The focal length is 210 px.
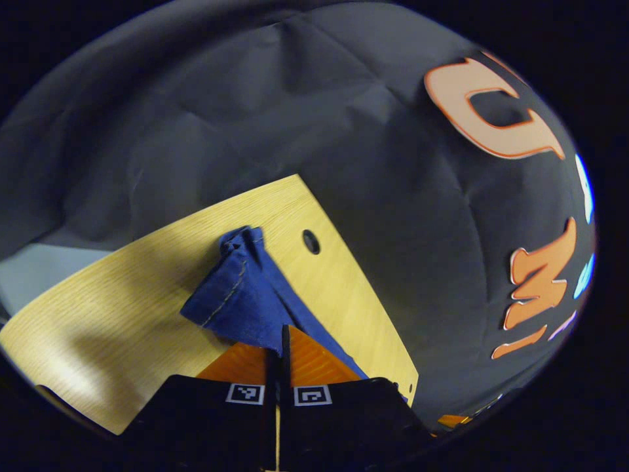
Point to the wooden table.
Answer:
(123, 295)

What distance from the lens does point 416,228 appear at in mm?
328

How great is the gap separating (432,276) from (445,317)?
0.133 m

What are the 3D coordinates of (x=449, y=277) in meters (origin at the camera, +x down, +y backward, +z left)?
(0.084, -0.327, -0.256)

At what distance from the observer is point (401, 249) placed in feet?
1.190

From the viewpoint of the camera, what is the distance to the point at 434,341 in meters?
0.408

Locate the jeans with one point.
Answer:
[241,295]

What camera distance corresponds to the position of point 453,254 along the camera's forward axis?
305 millimetres

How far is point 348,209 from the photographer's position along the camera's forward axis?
0.382 metres

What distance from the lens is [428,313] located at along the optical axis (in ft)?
1.271

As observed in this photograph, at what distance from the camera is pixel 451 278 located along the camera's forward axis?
0.325 m

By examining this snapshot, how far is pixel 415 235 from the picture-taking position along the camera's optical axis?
0.335 meters

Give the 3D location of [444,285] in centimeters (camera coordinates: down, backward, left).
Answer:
(10.3, -33.9, -25.6)
